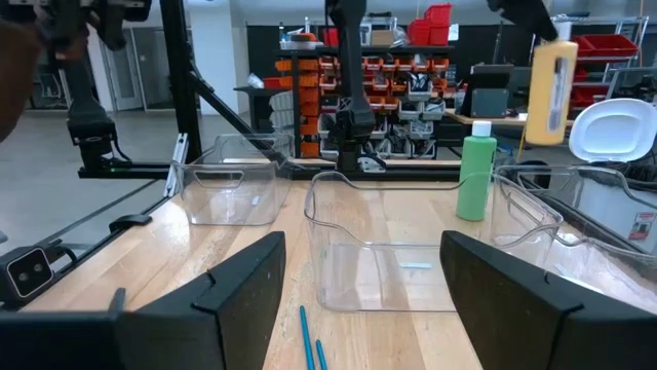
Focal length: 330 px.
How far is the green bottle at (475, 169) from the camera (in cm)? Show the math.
True size ≈ 16.2 cm
Opposite edges: (467, 219), (484, 121)
Size in pixels = √((484 − 467)² + (219 − 121)²) = 99 px
Depth = focal length × true size / size in pixels = 330 × 16.2 / 99 = 54.0 cm
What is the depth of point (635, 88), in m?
2.637
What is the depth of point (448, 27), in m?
2.103
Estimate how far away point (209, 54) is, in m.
4.624
